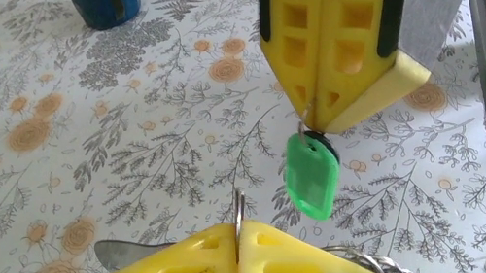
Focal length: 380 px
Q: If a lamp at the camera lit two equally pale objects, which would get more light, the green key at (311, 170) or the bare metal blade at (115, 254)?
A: the green key
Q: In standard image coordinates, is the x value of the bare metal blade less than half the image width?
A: yes
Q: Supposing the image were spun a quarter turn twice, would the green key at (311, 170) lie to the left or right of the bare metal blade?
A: left
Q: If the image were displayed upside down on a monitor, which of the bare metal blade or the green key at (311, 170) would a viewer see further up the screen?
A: the bare metal blade
